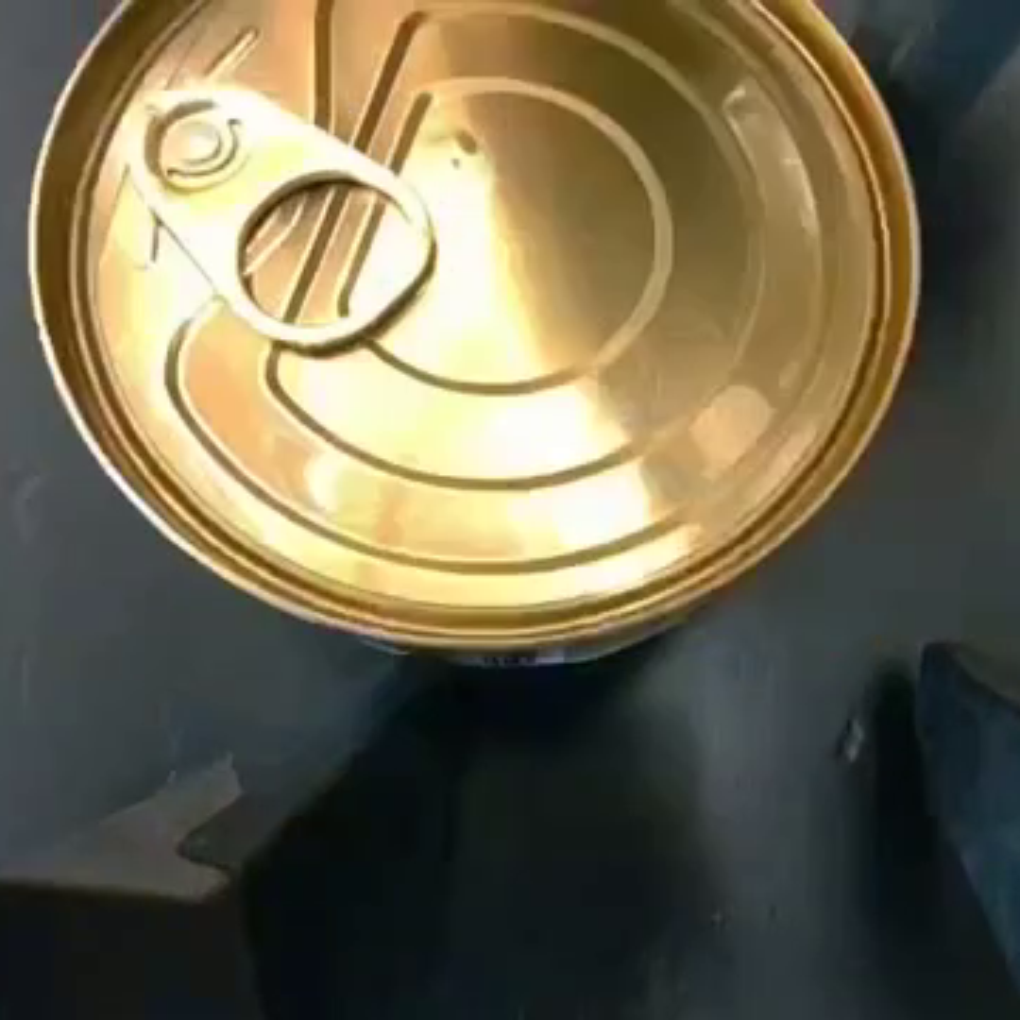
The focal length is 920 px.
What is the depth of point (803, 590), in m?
0.12
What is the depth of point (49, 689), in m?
0.11
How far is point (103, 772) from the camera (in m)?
0.11
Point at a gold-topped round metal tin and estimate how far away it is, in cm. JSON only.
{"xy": [480, 386], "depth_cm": 9.2}
